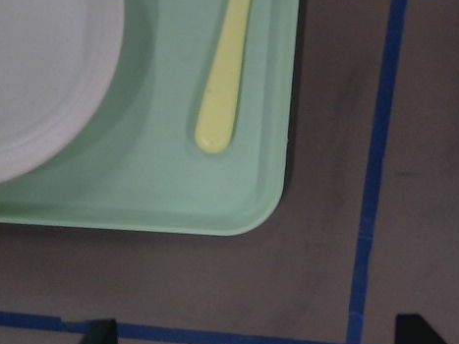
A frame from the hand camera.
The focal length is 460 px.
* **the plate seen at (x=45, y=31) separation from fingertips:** 213 mm
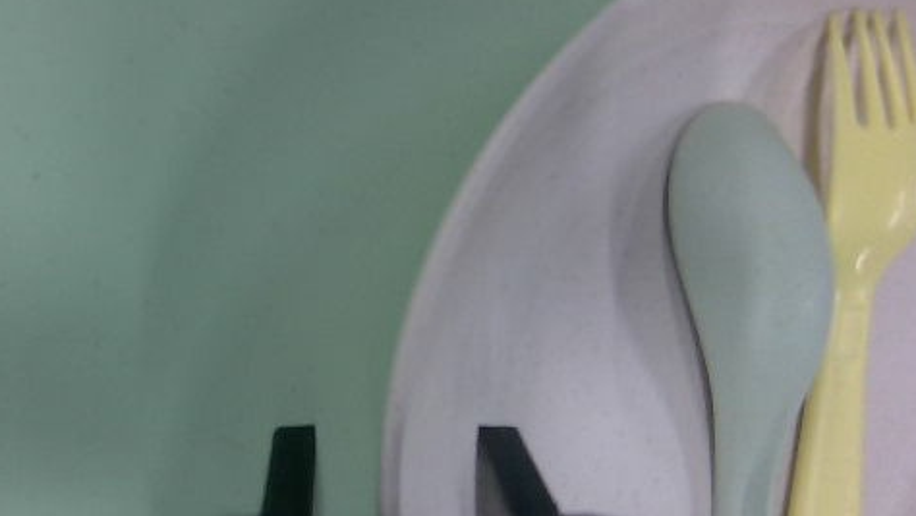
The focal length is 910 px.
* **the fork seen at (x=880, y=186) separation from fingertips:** 108 mm
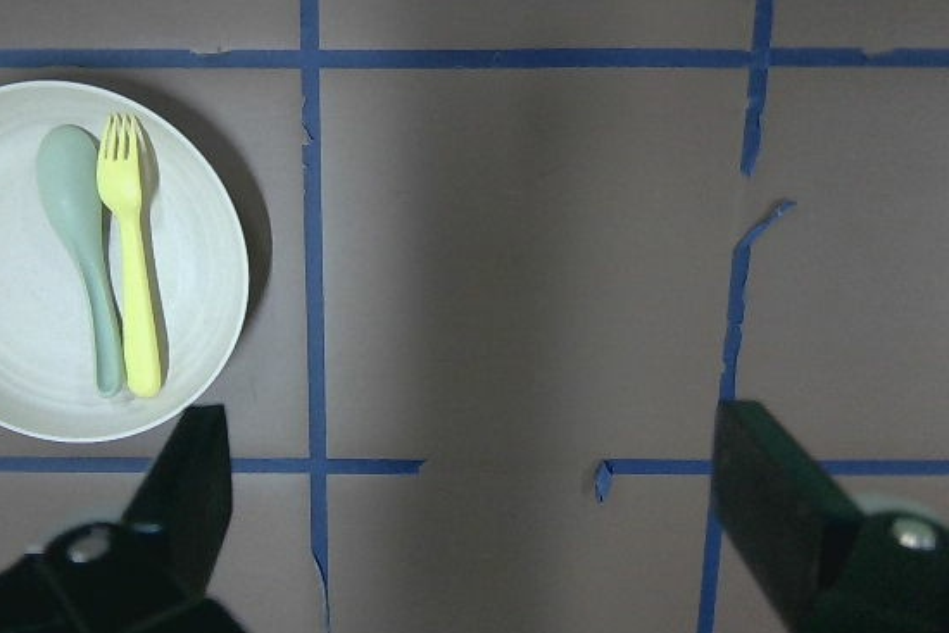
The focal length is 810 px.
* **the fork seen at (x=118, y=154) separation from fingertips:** 322 mm
